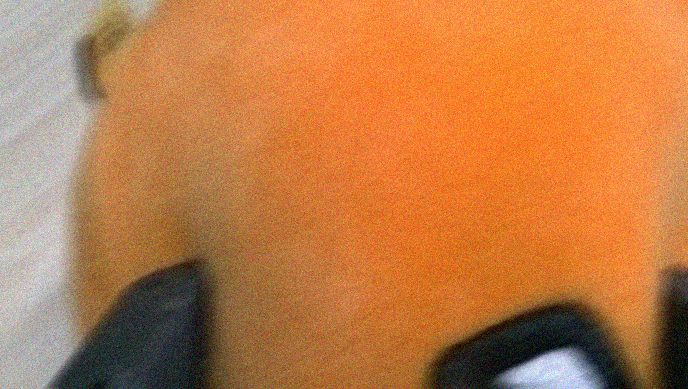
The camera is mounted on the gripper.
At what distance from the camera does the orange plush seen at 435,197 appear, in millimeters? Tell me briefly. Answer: The orange plush seen at 435,197 sits about 81 millimetres away.
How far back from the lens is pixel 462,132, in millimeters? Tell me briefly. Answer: The camera is 83 millimetres from pixel 462,132.
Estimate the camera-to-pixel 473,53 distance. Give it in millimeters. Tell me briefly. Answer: Close to 86 millimetres.
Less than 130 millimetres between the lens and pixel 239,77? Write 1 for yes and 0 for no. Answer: 1
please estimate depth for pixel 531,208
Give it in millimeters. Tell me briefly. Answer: Depth: 81 millimetres.
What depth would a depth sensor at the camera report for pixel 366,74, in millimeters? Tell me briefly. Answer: Looks like 86 millimetres.
